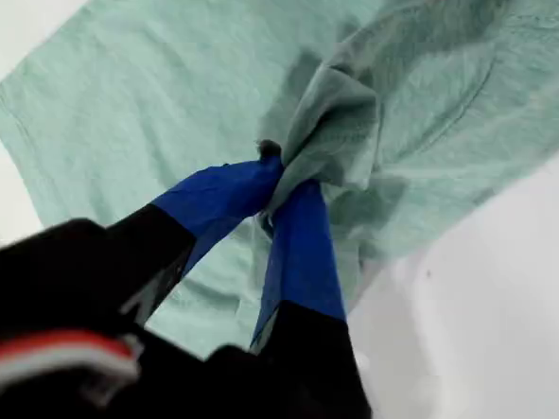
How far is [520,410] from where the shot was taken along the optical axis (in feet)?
0.882

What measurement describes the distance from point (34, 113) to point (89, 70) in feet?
0.193

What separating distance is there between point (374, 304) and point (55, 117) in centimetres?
25.1

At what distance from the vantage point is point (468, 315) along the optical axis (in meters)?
0.264

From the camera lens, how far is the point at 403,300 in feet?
0.902

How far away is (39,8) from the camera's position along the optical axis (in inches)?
12.21

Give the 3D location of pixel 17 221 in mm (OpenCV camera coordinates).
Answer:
(-206, 10, 370)

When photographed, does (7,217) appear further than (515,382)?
Yes

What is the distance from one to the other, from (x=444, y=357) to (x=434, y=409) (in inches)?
1.42

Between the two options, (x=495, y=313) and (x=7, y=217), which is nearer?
(x=495, y=313)

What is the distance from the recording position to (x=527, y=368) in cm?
26.1

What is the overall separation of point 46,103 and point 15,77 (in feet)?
0.100

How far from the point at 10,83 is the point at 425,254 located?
0.305 m

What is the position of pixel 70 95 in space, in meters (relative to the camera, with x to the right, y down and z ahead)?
(-0.142, -0.078, 0.320)

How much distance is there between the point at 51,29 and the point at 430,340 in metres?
0.313

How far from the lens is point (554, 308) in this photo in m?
0.248

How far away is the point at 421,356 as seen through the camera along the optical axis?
0.281m

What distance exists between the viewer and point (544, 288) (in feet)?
0.807

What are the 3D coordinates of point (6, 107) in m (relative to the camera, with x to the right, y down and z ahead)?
(-0.198, -0.074, 0.342)

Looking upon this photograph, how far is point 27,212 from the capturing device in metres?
0.364
